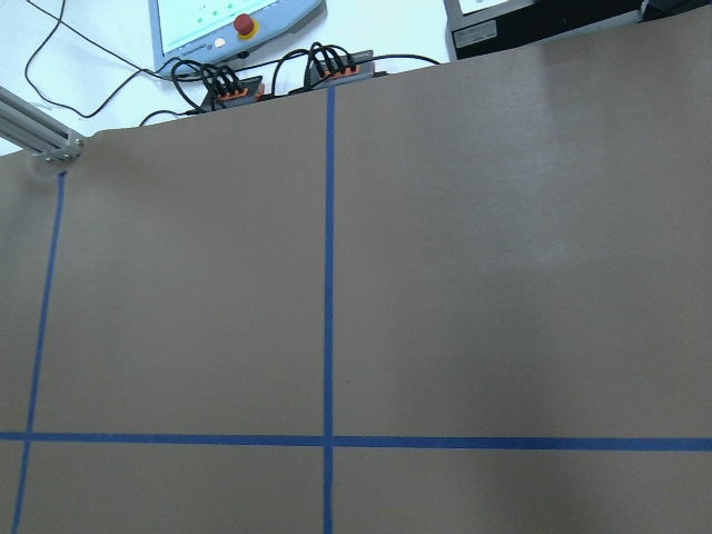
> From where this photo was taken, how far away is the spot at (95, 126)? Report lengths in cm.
84.5 centimeters or so.
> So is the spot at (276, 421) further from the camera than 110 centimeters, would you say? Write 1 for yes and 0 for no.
0
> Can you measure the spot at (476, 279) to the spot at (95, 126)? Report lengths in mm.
It's about 691 millimeters.
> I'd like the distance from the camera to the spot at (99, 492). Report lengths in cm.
Roughly 57.2 centimeters from the viewpoint.
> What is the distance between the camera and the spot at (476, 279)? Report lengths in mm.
Maybe 503 millimeters.
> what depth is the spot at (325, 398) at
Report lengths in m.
Estimated at 0.520 meters.
